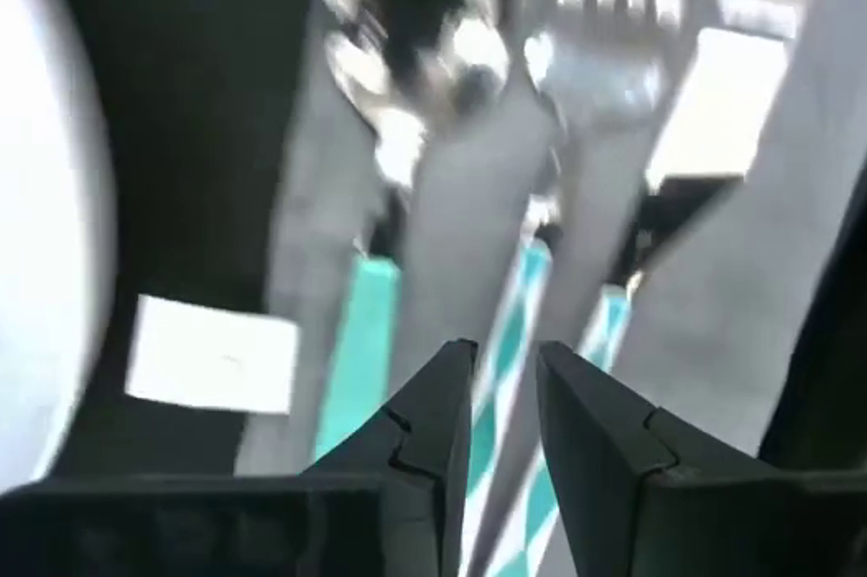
Query: Please report the distance between the lens and the cutlery at <519, 290>. Measure in cm.
Result: 12.9
Query: To aim at the cutlery at <519, 290>, where should the TCP go, across and up or down, in cm? Use signs: + is right and up.
Result: [+0.2, +0.8]
